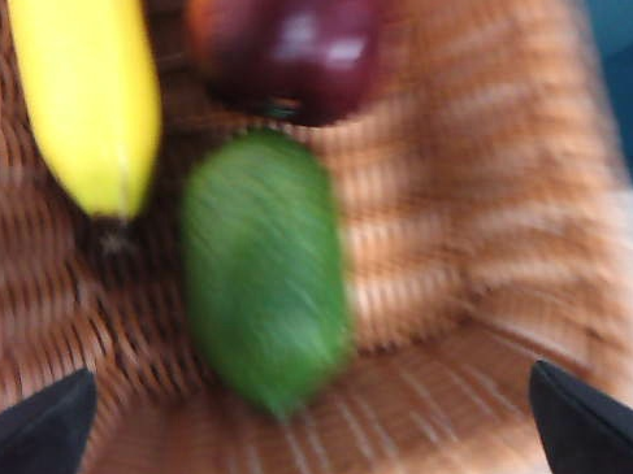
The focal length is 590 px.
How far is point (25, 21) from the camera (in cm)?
17.2
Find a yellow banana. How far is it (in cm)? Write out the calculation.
Position in the image: (85, 59)
Edges: (20, 79), (154, 61)
Apparent size = sqrt((154 - 20)^2 + (79 - 61)^2) = 135 px
True size: about 3.9 cm
Distance from the camera = focal length * true size / apparent size = 590 * 3.9 / 135 = 17.0 cm
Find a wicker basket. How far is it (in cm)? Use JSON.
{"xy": [475, 188], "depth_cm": 20.5}
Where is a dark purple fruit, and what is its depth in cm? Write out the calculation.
Position in the image: (286, 18)
Edges: (187, 26), (381, 26)
Apparent size = 381 - 187 = 194 px
True size: about 5.9 cm
Distance from the camera = focal length * true size / apparent size = 590 * 5.9 / 194 = 17.9 cm
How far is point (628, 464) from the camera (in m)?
0.09
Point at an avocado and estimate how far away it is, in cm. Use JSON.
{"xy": [265, 270], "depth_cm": 16.2}
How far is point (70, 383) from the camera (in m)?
0.11
